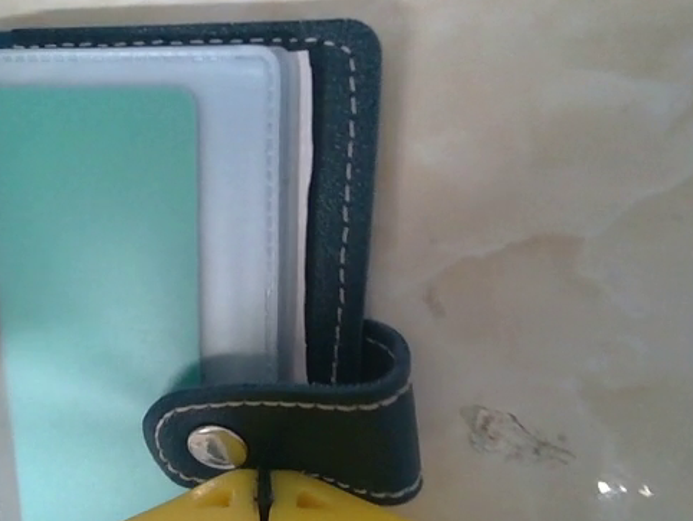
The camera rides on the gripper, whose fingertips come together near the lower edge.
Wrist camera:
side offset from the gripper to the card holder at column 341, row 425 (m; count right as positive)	0.010
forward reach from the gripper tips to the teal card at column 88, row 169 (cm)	1.7
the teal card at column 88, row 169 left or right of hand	left
